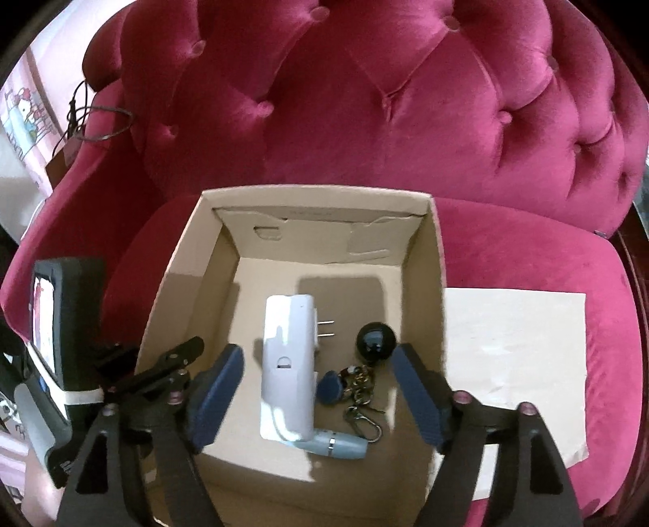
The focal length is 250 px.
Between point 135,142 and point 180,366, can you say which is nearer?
point 180,366

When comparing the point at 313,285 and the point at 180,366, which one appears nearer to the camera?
the point at 180,366

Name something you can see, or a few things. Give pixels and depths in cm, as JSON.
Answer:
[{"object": "open brown cardboard box", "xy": [434, 284], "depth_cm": 16.2}, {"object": "small blue key fob", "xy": [329, 388], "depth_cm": 21.7}, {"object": "light-blue cylinder", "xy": [339, 444], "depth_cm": 17.9}, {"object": "glossy black ball", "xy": [375, 341], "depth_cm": 20.7}]

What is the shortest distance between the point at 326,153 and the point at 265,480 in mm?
415

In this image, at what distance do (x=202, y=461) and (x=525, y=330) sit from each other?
39.6 centimetres

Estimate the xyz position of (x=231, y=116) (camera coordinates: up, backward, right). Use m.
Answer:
(0.249, -0.301, -0.133)

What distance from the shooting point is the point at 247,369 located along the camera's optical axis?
243mm

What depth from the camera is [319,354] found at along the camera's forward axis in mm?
244

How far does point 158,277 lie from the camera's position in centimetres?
32.3

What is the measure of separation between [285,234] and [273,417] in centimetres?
17.8

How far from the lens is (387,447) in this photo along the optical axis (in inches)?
7.48

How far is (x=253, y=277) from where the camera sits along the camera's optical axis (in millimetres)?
297

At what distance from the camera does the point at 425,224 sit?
0.194m

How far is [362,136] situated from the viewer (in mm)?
296

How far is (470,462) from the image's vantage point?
0.045 meters

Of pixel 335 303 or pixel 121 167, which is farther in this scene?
pixel 121 167

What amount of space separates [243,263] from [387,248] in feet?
0.583

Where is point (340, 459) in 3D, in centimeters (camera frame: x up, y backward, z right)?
(-16.8, -19.1, 2.0)
